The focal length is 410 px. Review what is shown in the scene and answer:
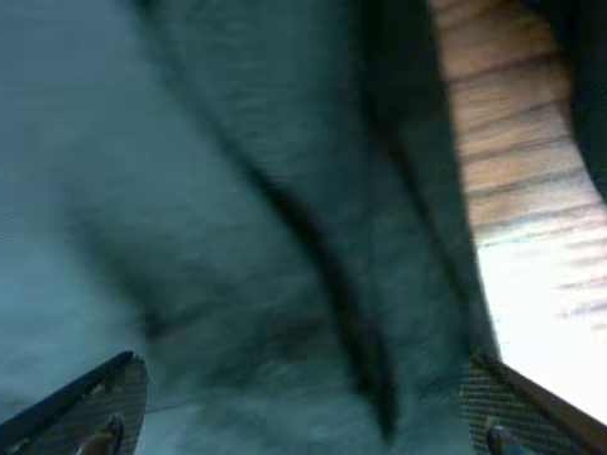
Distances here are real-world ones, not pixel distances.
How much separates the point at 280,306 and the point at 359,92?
0.062 m

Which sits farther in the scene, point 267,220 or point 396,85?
point 267,220

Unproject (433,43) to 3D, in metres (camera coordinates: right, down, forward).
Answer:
(0.025, -0.035, 0.077)

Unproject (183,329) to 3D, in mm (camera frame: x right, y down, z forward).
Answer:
(-36, 31, 124)

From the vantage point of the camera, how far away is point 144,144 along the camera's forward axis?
96 mm

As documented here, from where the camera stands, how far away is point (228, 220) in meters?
0.104

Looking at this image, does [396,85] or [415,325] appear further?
[415,325]

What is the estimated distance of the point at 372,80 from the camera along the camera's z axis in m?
0.082

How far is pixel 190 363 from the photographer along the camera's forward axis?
0.428 ft

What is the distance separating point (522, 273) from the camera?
10.3 cm

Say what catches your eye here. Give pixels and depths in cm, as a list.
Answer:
- dark cloth (94,190): 10.4 cm

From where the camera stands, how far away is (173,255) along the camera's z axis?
11.1 centimetres

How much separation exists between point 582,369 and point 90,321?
0.484ft

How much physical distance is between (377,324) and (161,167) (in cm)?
7.1

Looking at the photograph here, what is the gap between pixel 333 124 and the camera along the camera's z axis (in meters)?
0.088

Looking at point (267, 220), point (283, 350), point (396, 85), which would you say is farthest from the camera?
point (283, 350)

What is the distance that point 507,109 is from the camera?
82 millimetres

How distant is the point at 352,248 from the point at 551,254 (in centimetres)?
4.8
